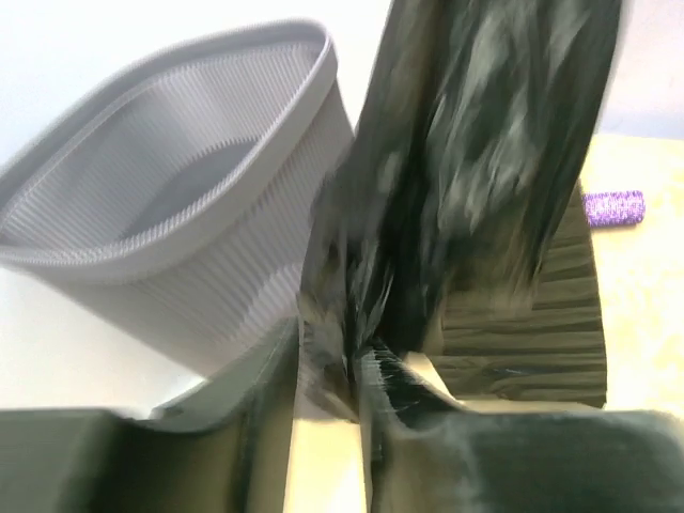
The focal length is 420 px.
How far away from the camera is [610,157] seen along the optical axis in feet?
1.722

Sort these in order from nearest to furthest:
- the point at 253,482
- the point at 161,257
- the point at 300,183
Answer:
the point at 253,482, the point at 161,257, the point at 300,183

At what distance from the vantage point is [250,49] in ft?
1.156

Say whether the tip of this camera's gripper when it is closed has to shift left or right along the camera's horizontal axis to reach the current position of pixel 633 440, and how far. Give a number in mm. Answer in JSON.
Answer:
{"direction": "right", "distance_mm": 31}

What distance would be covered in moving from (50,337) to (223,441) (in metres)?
0.430

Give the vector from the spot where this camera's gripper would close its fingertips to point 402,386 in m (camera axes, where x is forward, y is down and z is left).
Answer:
(-0.061, 0.002, -0.019)

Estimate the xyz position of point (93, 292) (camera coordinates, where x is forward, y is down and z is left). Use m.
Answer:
(0.238, 0.019, 0.147)

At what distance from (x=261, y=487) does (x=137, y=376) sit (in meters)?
0.456

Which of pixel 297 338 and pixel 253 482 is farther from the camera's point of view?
pixel 297 338

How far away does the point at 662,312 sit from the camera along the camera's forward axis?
387 mm

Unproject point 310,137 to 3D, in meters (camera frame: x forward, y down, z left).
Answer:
(0.254, -0.075, 0.023)

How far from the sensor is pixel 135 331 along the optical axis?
0.298 metres

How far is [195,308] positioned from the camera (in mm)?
245

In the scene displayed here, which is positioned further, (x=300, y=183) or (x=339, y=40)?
(x=339, y=40)

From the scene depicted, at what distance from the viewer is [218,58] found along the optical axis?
1.217 ft

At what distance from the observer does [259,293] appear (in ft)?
0.825

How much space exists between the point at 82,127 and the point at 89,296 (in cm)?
19.2

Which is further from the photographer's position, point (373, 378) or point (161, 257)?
point (161, 257)

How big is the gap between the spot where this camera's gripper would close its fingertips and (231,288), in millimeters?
109

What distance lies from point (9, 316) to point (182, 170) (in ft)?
0.672

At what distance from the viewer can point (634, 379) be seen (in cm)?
35.9

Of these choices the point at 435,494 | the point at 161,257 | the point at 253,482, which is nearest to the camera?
the point at 435,494

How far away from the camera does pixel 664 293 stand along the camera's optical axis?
398 mm

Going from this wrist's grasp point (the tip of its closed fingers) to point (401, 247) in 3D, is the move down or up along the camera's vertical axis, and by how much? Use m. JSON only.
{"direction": "up", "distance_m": 0.028}

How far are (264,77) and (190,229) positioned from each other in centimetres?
22.6

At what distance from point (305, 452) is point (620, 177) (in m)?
0.480

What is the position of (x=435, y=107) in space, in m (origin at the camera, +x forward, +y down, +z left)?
(0.113, -0.042, -0.024)
